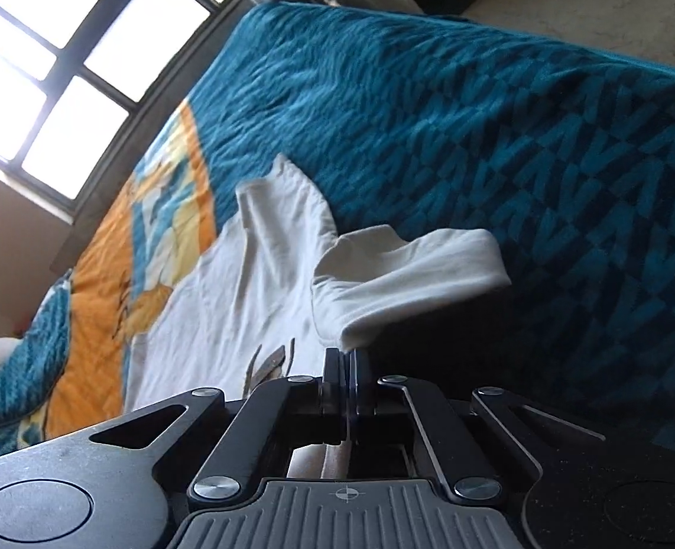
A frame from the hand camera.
The depth of the spot at (17, 332) is 220 centimetres.
The spot at (185, 144) has a depth from the camera of 114 centimetres.
The spot at (62, 426) sits 97 centimetres from the camera.
Of the spot at (551, 50) and the spot at (599, 360), the one farther from the camera is the spot at (551, 50).
The distance of the spot at (599, 360) from the spot at (551, 50) is about 25 centimetres.
As the crow flies, the spot at (185, 144) to the spot at (62, 426) is 85 centimetres.
Looking at the spot at (208, 335) and the spot at (445, 142), the camera sits closer to the spot at (445, 142).
